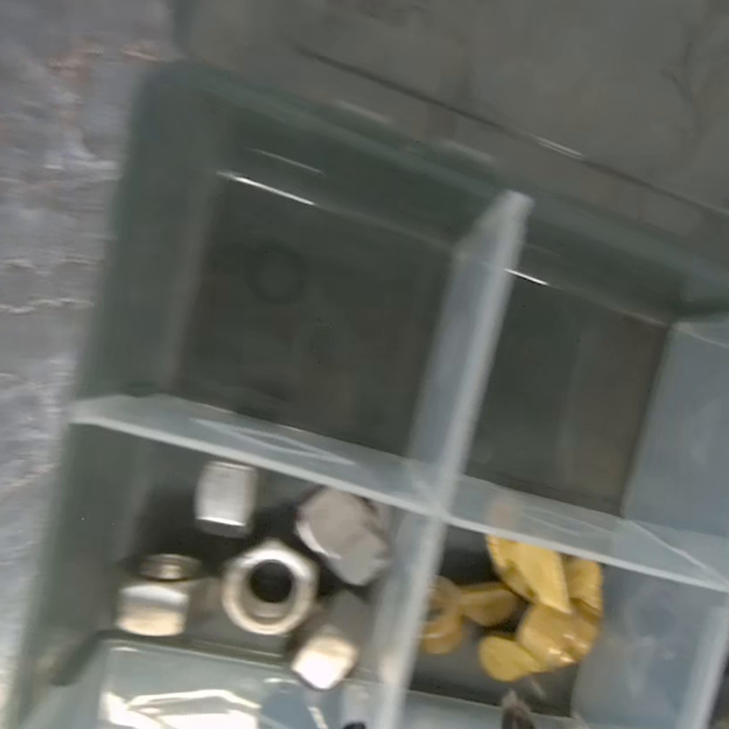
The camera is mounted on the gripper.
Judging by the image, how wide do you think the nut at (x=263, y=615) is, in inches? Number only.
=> 1.0
